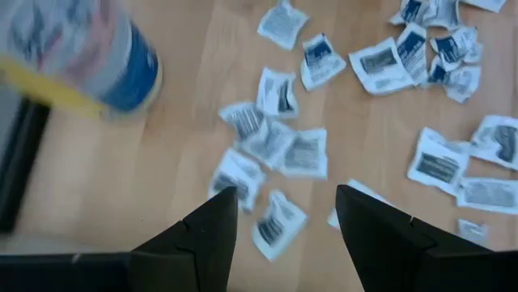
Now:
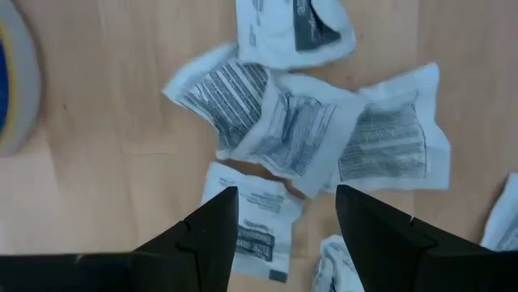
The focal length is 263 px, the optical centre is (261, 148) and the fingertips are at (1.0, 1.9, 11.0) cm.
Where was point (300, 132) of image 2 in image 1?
[272, 141]
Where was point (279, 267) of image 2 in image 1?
[249, 207]
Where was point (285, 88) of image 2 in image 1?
[270, 123]
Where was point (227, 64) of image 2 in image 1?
[249, 108]
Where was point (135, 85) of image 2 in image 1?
[204, 107]
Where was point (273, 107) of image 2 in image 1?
[264, 128]
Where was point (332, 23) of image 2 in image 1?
[292, 104]
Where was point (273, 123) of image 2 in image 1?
[262, 136]
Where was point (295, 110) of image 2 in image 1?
[272, 132]
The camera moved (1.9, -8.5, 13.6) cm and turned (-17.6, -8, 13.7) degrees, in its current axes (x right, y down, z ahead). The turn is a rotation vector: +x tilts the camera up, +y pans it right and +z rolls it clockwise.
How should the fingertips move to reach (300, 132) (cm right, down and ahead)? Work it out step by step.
Match in image 1: (272, 141)
Lens distortion: small
Without the rotation = (272, 141) rotated by (17.6, 8, -13.7) degrees = (299, 49)
Disparity in y = 49 − 132 = -83 px
Pixels from centre = 49 − 148 = -99 px
Depth = (focal length × move down − pixels from centre × move ahead) ÷ disparity = (263 × (-8.5) − (-99) × 13.6) ÷ (-83) = (-2235.5 − (-1346.4)) ÷ (-83) = -889.1 ÷ (-83) = 10.7 cm
Right of the camera = (x − centre x) × depth ÷ focal length = (300 − 261) × 10.7 ÷ 263 = 1.6 cm
Down from the camera = (y − centre y) × depth ÷ focal length = (132 − 148) × 10.7 ÷ 263 = -0.7 cm
Offset = (right, down, depth) − fingertips = (1.6, -0.7, 10.7) − (1.0, 1.9, 11.0) = (0.6, -2.6, -0.3) cm
Between the fingers? no
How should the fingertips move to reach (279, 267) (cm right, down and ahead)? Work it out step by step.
Match in image 1: (249, 207)
Lens distortion: small
Without the rotation = (249, 207) rotated by (17.6, 8, -13.7) degrees = (290, 123)
Disparity in y = 123 − 267 = -144 px
Pixels from centre = 123 − 148 = -25 px
Depth = (focal length × move down − pixels from centre × move ahead) ÷ disparity = (263 × (-8.5) − (-25) × 13.6) ÷ (-144) = (-2235.5 − (-340)) ÷ (-144) = -1895.5 ÷ (-144) = 13.2 cm
Right of the camera = (x − centre x) × depth ÷ focal length = (279 − 261) × 13.2 ÷ 263 = 0.9 cm
Down from the camera = (y − centre y) × depth ÷ focal length = (267 − 148) × 13.2 ÷ 263 = 6.0 cm
Offset = (right, down, depth) − fingertips = (0.9, 6.0, 13.2) − (1.0, 1.9, 11.0) = (-0.1, 4.1, 2.2) cm
Between the fingers? no
